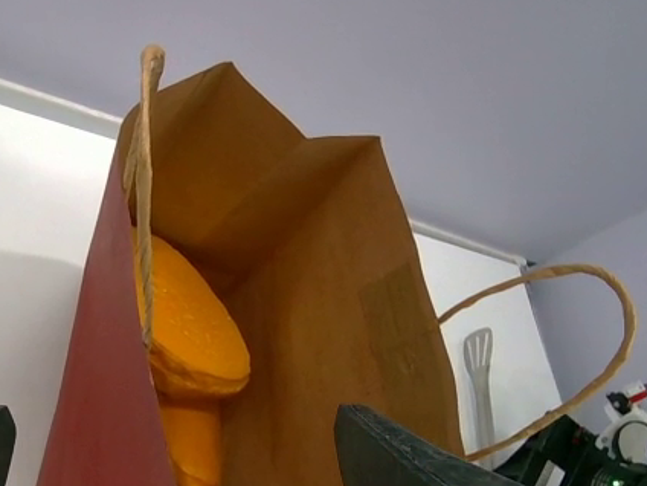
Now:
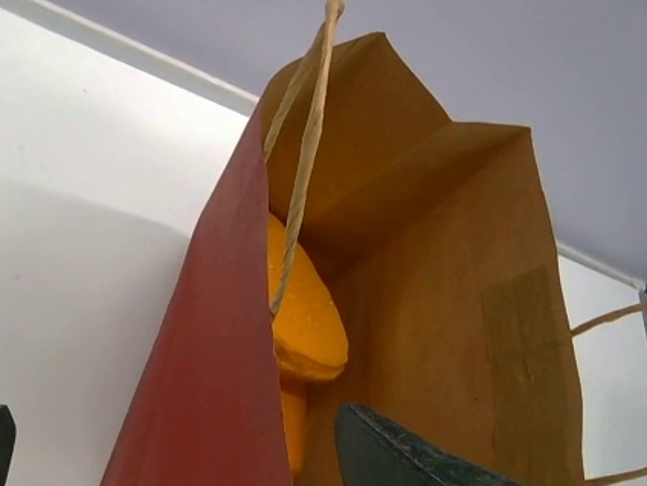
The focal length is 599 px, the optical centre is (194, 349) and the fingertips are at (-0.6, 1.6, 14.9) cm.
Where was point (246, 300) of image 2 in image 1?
[126, 333]
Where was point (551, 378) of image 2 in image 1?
[427, 365]
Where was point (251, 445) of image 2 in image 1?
[146, 475]
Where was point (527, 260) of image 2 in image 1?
[393, 258]
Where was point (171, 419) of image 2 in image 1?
[78, 457]
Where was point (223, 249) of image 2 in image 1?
[107, 283]
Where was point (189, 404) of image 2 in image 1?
[91, 440]
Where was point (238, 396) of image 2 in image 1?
[130, 428]
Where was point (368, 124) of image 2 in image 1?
[233, 147]
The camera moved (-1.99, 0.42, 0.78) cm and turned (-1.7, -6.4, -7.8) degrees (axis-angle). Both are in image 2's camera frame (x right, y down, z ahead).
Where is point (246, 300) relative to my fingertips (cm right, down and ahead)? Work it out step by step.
In image 1: (126, 333)
Lens distortion: small
With the camera's turn undone = (126, 333) rotated by (1.7, 6.4, 7.8) degrees = (197, 311)
Shift in x = 197 - 246 = -49 px
Pixels from centre = 197 - 194 = 3 px
Depth = (focal length * move right - pixels from centre * move ahead) / shift = (599 * (-1.99) - 3 * 0.78) / (-49) = (-1192.01 - 2.34) / (-49) = -1194.35 / (-49) = 24.4 cm
Right of the camera = (x - centre x) * depth / focal length = (246 - 194) * 24.4 / 599 = 2.1 cm
Down from the camera = (y - centre y) * depth / focal length = (300 - 349) * 24.4 / 599 = -2.0 cm
Offset = (right, down, depth) - fingertips = (2.1, -2.0, 24.4) - (-0.6, 1.6, 14.9) = (2.7, -3.6, 9.5) cm
Between the fingers? no
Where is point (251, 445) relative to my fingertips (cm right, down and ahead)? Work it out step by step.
In image 1: (146, 475)
Lens distortion: small
With the camera's turn undone = (146, 475) rotated by (1.7, 6.4, 7.8) degrees = (198, 453)
Shift in x = 198 - 251 = -53 px
Pixels from centre = 198 - 194 = 4 px
Depth = (focal length * move right - pixels from centre * move ahead) / shift = (599 * (-1.99) - 4 * 0.78) / (-53) = (-1192.01 - 3.12) / (-53) = -1195.13 / (-53) = 22.5 cm
Right of the camera = (x - centre x) * depth / focal length = (251 - 194) * 22.5 / 599 = 2.1 cm
Down from the camera = (y - centre y) * depth / focal length = (445 - 349) * 22.5 / 599 = 3.6 cm
Offset = (right, down, depth) - fingertips = (2.1, 3.6, 22.5) - (-0.6, 1.6, 14.9) = (2.7, 2.0, 7.6) cm
Between the fingers? no
